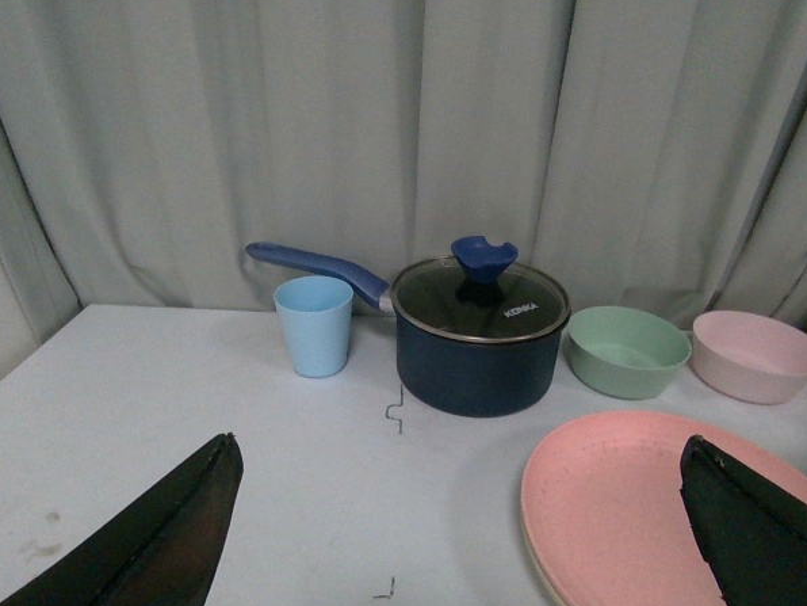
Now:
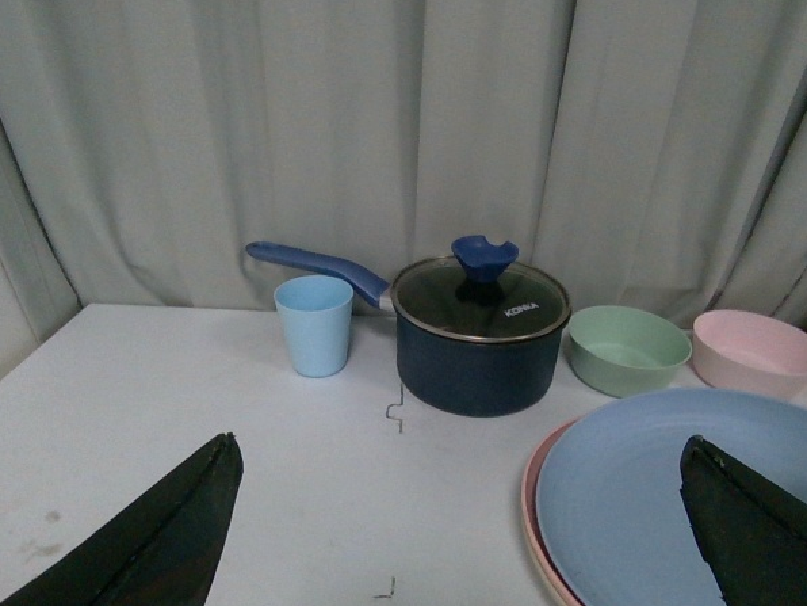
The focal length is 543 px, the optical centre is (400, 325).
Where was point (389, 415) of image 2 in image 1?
[388, 416]
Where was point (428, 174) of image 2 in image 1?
[428, 175]
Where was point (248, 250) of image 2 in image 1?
[248, 250]
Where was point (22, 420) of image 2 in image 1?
[22, 421]
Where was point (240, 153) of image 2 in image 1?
[240, 154]
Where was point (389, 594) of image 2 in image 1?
[388, 594]
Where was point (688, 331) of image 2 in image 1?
[688, 332]
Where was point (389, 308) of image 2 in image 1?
[388, 309]
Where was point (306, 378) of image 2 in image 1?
[306, 379]
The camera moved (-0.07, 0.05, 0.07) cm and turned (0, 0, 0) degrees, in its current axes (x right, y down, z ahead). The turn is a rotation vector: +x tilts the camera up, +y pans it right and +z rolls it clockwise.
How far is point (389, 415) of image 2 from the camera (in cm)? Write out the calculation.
Same point in image 1: (388, 416)
Lens distortion: small
Corrected for the turn = (388, 416) rotated by (0, 0, 0) degrees = (388, 416)
Disparity in x = 388 − 389 = -1 px, too small to triangulate
Depth by eye ≈ 50.6 cm
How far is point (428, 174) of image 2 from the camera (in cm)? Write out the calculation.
Same point in image 1: (428, 175)
Lens distortion: small
Corrected for the turn = (428, 175) rotated by (0, 0, 0) degrees = (428, 175)
Disparity in y = 175 − 174 = 1 px, too small to triangulate
Depth by eye ≈ 53.2 cm
